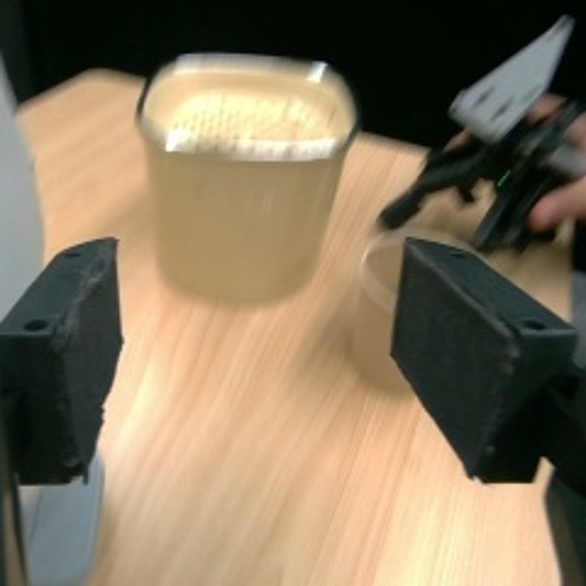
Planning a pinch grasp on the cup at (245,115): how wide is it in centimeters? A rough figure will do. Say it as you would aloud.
twelve centimetres
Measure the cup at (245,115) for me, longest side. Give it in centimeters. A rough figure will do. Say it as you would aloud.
twenty centimetres
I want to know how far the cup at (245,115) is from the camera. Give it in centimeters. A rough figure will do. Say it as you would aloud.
thirty-nine centimetres
